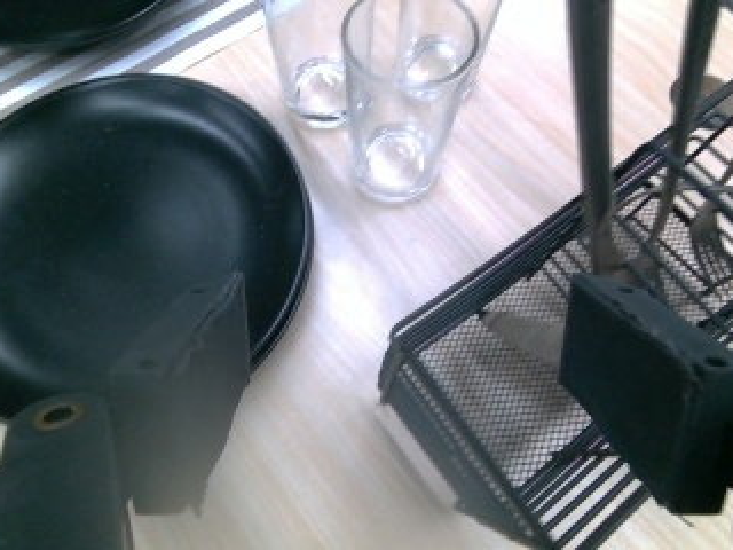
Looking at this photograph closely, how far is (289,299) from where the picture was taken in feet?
0.84

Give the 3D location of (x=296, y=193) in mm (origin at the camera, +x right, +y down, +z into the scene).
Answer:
(-39, -46, 281)

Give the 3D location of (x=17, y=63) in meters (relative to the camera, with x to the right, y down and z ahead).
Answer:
(-0.251, -0.152, 0.352)

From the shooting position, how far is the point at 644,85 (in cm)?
35.6

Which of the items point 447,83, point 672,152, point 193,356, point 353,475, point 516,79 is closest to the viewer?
point 193,356

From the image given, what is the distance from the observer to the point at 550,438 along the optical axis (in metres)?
0.27

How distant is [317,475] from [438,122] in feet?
0.63

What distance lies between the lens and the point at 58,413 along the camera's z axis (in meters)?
0.07

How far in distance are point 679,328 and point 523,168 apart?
0.27 m

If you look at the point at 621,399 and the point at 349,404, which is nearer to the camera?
the point at 621,399

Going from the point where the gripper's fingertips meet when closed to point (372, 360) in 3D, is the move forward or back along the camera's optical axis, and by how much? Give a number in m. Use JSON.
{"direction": "forward", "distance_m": 0.170}

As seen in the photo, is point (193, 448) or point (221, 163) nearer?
point (193, 448)

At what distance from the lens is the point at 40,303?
0.27 m

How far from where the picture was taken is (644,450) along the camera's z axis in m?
0.07

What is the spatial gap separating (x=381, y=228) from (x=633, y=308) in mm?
235

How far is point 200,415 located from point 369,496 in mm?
206

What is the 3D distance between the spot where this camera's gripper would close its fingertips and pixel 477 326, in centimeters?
18.8

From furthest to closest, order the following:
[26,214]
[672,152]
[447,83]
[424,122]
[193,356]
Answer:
1. [26,214]
2. [424,122]
3. [447,83]
4. [672,152]
5. [193,356]

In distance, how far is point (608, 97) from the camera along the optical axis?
0.14 meters

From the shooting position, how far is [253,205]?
11.61 inches

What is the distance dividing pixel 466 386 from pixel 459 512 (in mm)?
64

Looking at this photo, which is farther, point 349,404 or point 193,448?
point 349,404

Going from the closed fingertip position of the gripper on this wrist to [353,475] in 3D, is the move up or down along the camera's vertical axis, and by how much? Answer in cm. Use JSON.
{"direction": "down", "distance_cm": 9.9}

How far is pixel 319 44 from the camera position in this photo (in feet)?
0.87

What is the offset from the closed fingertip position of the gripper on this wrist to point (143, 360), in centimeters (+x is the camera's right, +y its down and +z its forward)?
(-3.9, 0.6, -4.4)

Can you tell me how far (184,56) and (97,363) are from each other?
0.23 meters

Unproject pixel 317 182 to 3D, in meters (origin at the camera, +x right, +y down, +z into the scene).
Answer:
(-0.032, -0.060, 0.323)
